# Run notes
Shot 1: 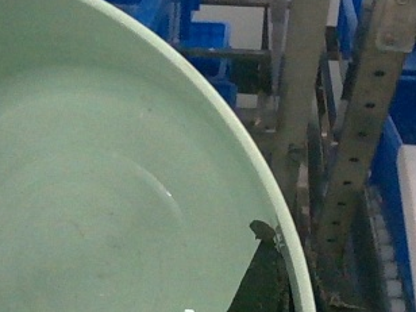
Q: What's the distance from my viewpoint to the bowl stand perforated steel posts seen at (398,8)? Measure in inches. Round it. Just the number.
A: 21
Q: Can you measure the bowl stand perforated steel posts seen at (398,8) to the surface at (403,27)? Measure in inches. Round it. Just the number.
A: 1
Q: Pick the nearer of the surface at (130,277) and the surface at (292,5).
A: surface at (130,277)
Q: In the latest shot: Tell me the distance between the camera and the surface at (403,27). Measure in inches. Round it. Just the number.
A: 21
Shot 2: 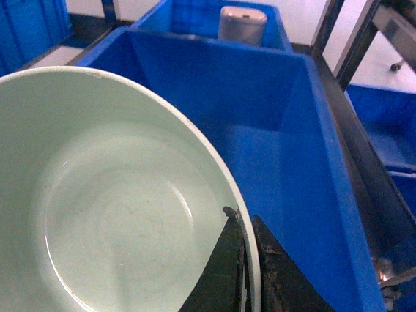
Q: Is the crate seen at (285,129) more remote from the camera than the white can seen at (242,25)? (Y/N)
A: N
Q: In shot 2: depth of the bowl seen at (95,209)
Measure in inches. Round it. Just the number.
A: 5
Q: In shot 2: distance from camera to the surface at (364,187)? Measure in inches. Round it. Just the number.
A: 21
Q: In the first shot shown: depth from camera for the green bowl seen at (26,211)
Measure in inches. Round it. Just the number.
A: 5
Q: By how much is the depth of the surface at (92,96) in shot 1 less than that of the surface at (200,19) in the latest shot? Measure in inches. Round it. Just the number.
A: 31
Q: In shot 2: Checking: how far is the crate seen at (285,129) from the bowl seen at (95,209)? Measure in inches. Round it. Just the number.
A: 19
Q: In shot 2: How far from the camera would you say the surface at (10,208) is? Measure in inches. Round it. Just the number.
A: 5
